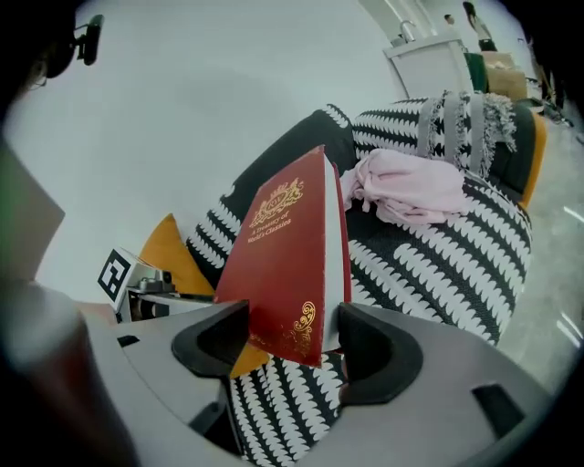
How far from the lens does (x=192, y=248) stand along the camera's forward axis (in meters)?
0.416

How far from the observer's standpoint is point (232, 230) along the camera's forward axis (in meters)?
0.410

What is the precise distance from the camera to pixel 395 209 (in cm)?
24.7

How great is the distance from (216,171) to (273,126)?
0.249 meters

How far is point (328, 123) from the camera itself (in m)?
0.397

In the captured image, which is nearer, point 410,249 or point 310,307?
point 310,307

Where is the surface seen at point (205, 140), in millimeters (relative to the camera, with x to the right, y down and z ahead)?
(-280, -305, 339)

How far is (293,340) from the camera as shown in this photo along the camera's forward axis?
68 mm

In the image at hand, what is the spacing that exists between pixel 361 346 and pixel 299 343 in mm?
33

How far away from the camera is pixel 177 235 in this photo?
0.353 meters

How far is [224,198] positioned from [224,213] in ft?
0.170

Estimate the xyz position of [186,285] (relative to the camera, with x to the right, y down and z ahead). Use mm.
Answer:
(-277, 126, 290)

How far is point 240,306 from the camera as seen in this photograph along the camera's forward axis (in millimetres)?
74

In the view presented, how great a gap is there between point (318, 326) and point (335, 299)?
0.021m

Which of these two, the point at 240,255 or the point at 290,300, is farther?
the point at 240,255

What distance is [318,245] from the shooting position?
91 mm

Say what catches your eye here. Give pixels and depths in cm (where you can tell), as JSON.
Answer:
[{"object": "book", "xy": [290, 245], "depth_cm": 10.3}, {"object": "seat", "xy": [439, 264]}]
